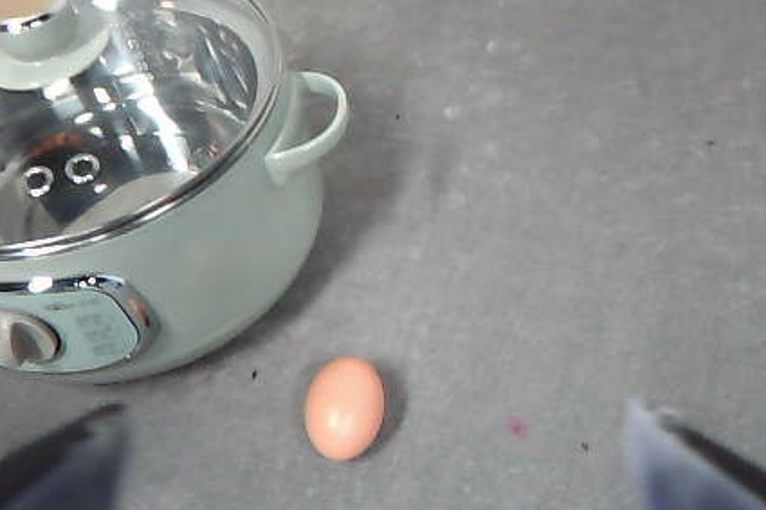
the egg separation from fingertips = 30.1 cm.
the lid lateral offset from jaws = Left by 20.2 cm.
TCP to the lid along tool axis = 39.6 cm.
